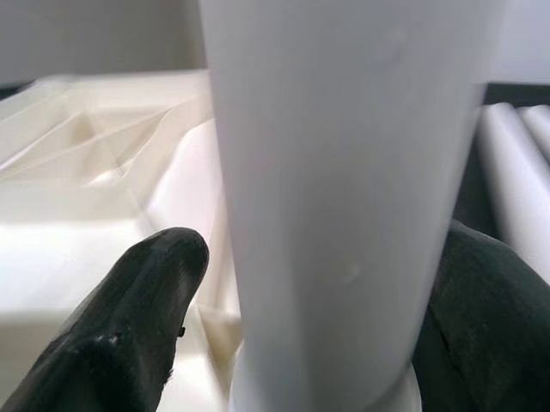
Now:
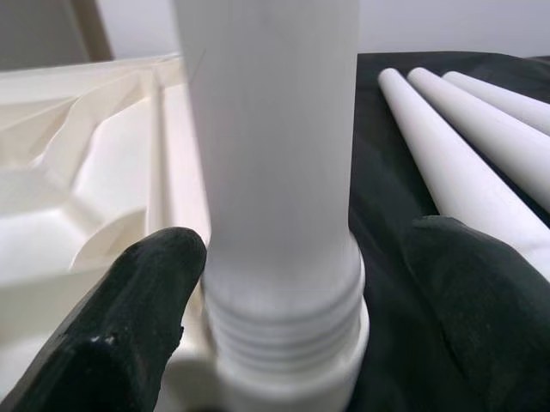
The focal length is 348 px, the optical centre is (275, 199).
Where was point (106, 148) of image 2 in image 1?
[184, 161]
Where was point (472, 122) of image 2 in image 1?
out of view
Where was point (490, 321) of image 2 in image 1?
on the gripper
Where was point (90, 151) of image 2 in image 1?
[170, 163]
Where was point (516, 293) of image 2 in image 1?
on the gripper
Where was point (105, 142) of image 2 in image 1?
[184, 155]
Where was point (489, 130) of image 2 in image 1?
out of view
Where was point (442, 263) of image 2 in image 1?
on the gripper
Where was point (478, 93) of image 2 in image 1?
out of view
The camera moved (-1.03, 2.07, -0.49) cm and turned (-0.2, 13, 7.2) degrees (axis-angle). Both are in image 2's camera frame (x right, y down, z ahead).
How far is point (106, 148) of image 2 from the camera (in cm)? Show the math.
In image 1: (184, 161)
Lens distortion: small
With the camera's turn undone = (184, 161) rotated by (0.2, -13, -7.2) degrees = (88, 174)
Parallax in y = 174 - 148 = 26 px
Pixels from centre = 174 - 199 = -25 px
Depth = (focal length * move down - pixels from centre * move ahead) / parallax = (348 * 2.07 - (-25) * (-0.49)) / 26 = (720.36 - 12.25) / 26 = 708.11 / 26 = 27.2 cm
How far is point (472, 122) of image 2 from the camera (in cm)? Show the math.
In image 1: out of view, so can't triangulate
Depth ≈ 26.3 cm
